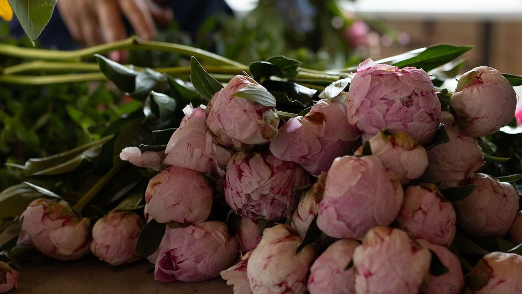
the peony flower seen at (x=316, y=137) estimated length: 4.9 centimetres
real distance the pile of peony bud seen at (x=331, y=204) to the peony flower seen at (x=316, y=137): 5.5 centimetres
